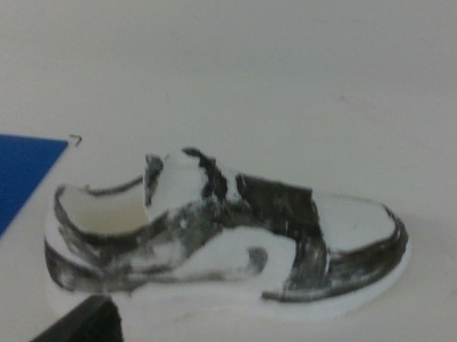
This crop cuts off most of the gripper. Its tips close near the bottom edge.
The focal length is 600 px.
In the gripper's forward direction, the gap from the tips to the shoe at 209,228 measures 14.3 centimetres.
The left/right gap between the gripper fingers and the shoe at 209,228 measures 3.5 centimetres to the left.
